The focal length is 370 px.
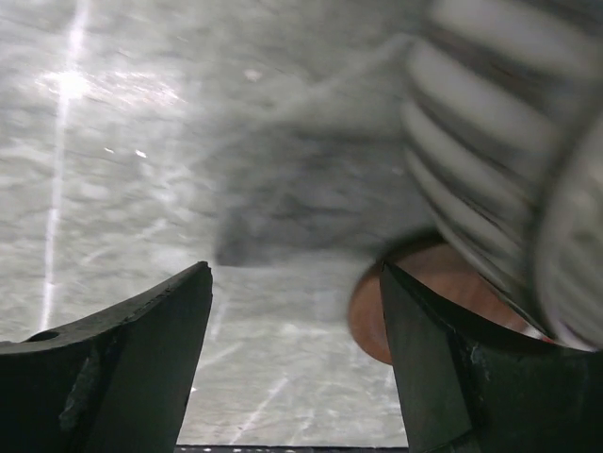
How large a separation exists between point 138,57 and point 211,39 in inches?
0.89

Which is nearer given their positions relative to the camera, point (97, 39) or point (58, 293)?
point (97, 39)

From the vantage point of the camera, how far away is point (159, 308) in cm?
9.8

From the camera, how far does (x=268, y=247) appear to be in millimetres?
153

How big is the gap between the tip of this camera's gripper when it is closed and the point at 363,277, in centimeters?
3.3

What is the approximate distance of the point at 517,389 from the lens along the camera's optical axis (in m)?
0.051

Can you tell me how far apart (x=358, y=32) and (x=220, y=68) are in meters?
0.042

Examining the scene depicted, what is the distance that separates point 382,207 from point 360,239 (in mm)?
17

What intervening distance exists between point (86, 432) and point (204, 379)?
14.8 cm

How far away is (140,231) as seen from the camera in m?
0.146

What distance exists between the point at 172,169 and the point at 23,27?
0.182ft

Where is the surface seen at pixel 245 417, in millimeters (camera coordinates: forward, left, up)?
(236, 41, -123)

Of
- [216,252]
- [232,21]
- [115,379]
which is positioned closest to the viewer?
[115,379]

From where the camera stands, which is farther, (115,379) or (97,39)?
(97,39)

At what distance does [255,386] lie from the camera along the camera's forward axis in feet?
0.704

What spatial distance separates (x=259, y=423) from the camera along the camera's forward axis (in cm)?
24.1

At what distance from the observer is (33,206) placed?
0.138 m

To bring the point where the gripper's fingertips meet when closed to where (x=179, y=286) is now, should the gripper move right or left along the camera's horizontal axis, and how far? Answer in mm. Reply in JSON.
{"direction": "left", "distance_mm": 35}

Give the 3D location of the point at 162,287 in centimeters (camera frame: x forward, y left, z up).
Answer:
(11.4, 4.5, -1.9)

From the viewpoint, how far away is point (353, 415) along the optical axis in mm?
238

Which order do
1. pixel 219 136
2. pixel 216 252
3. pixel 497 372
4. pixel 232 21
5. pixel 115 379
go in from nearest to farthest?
1. pixel 497 372
2. pixel 115 379
3. pixel 232 21
4. pixel 219 136
5. pixel 216 252

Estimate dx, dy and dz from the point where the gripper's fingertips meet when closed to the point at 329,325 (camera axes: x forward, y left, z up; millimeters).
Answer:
(34, -15, -31)

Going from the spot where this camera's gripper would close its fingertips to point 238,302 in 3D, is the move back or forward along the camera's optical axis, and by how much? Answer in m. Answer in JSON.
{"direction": "forward", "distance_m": 0.023}

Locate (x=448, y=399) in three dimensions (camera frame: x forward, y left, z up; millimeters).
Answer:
(75, -29, -36)

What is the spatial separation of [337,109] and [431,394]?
8.6cm

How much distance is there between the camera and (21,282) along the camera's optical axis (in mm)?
161

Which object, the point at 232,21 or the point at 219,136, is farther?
the point at 219,136
